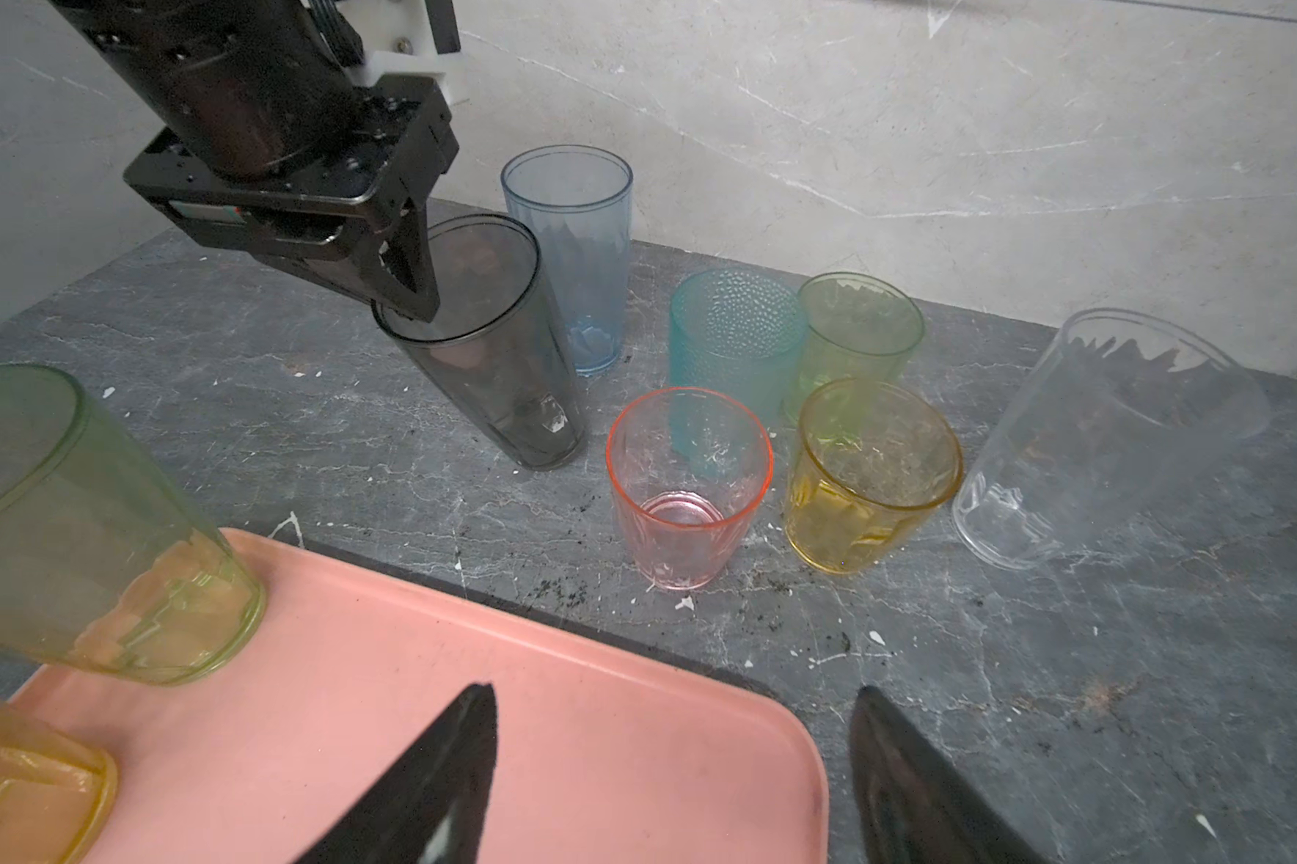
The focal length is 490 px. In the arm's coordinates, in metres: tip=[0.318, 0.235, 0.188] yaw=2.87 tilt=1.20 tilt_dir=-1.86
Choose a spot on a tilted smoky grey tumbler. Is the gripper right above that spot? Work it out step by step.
Tilted smoky grey tumbler: pixel (503, 366)
Going straight down, the gripper lands at: (647, 819)
Gap right in the image ≈ -0.077 m
Gap up in the image ≈ 0.154 m
Image right, in the arm's axes = (cos(yaw), sin(yaw)) = (cos(2.87), sin(2.87)) = (-0.963, 0.268)
Image up, in the arm's axes = (-sin(yaw), cos(yaw)) = (-0.268, -0.963)
Move = gap right × image right + gap up × image up = -0.077 × (-0.963, 0.268) + 0.154 × (-0.268, -0.963) = (0.033, -0.169) m
Goal = tip + move = (0.318, 0.235) + (0.033, -0.169) = (0.351, 0.066) m
Distance to move = √(0.033² + (-0.169)²) = 0.172 m
Lined up (within 0.02 m)? 0.172 ≥ 0.02, so no
